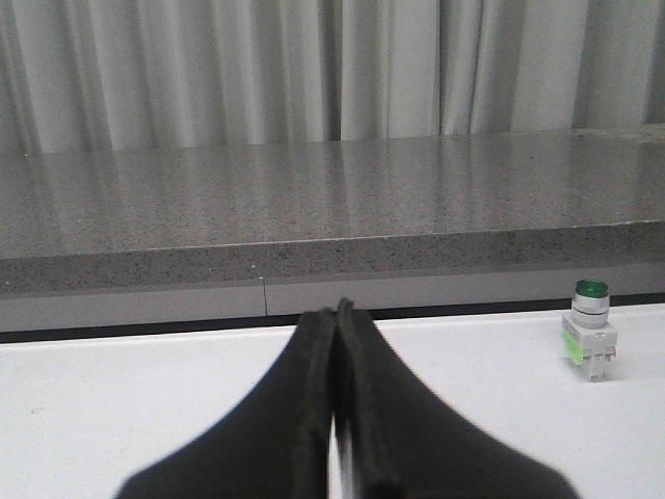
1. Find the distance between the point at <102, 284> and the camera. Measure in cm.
Roughly 52.2 centimetres
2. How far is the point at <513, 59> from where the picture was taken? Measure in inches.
Roughly 44.4 inches
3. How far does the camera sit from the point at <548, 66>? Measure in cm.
Roughly 112.2 centimetres
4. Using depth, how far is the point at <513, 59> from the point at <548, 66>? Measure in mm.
Roughly 75 millimetres
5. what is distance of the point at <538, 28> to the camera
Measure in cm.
Roughly 109.9 centimetres
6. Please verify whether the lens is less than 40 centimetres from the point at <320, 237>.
No
